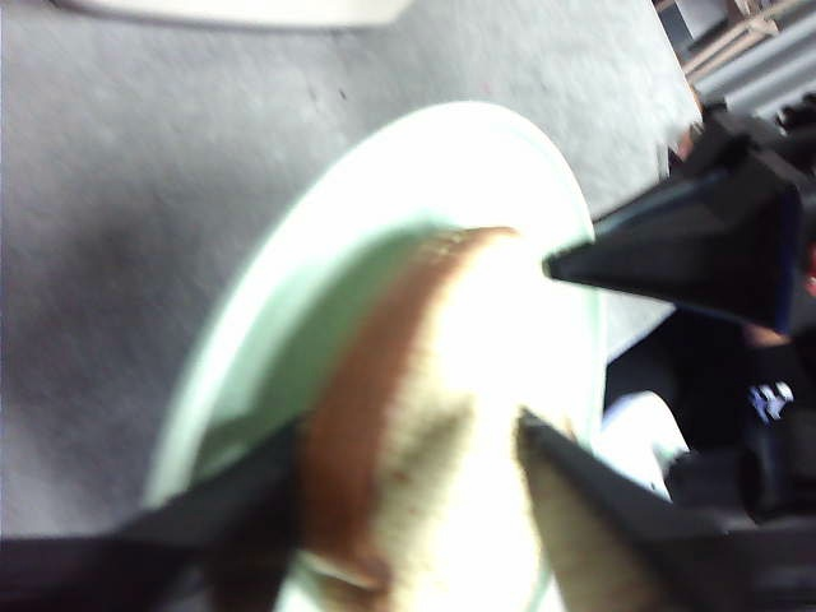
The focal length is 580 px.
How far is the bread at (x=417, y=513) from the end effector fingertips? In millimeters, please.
Approx. 25 millimeters.
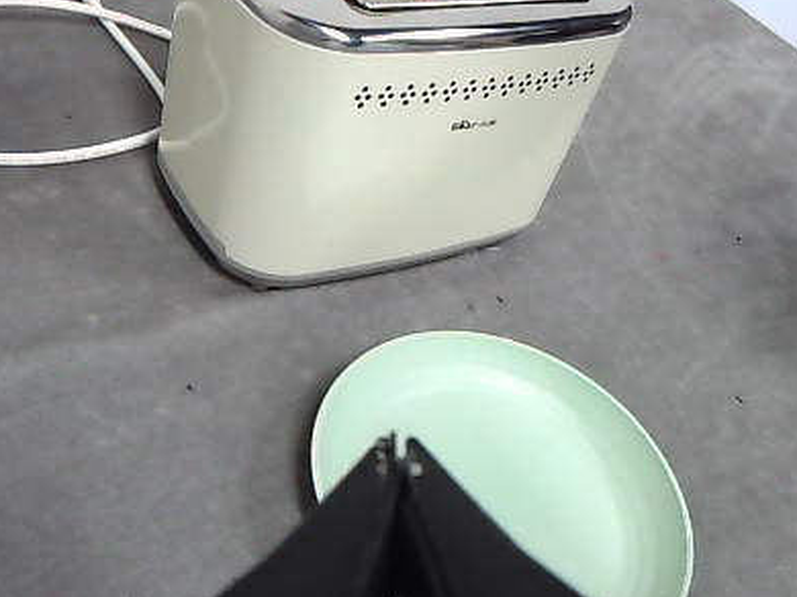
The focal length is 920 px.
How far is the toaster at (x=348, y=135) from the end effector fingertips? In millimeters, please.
Approx. 355 millimeters.
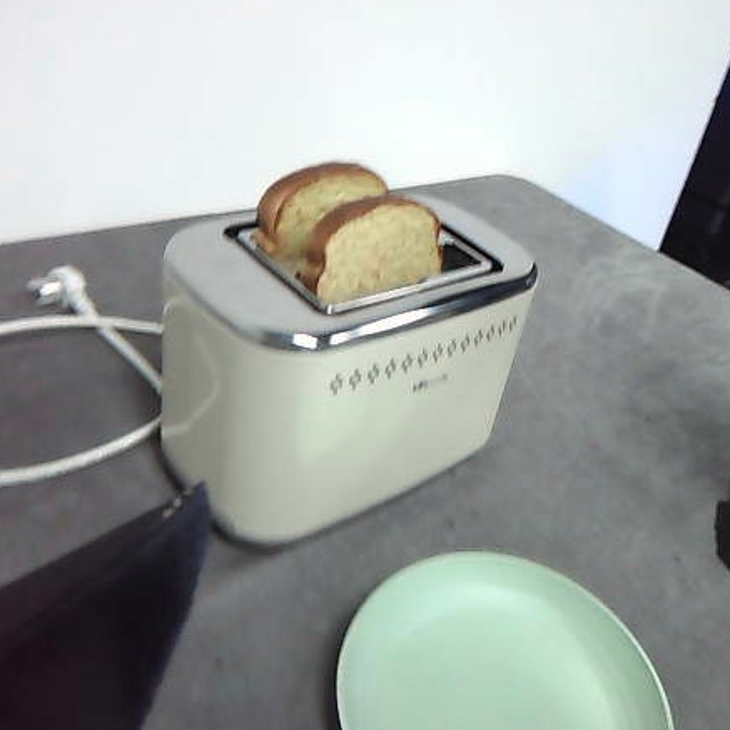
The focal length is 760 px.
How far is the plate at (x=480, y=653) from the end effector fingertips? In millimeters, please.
Approx. 385 millimeters.
